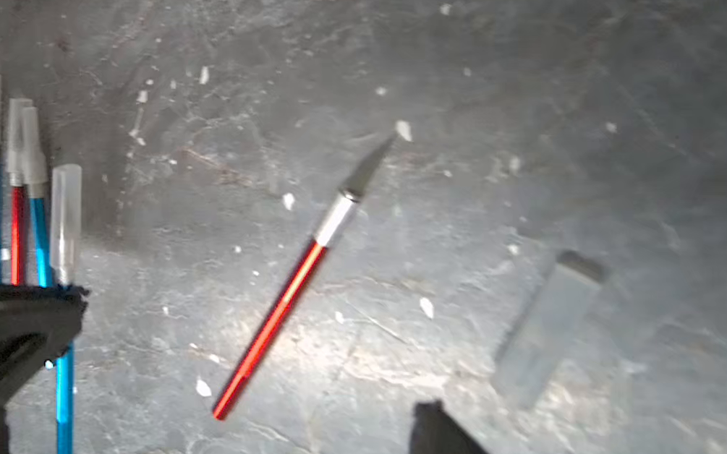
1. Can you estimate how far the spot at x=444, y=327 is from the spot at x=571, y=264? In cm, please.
4.3 cm
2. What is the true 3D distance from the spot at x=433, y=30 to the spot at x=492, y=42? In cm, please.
1.8 cm
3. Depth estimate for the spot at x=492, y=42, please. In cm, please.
16.2 cm
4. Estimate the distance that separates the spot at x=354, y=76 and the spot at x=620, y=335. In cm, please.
10.5 cm
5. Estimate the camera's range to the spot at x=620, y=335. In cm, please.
17.2 cm
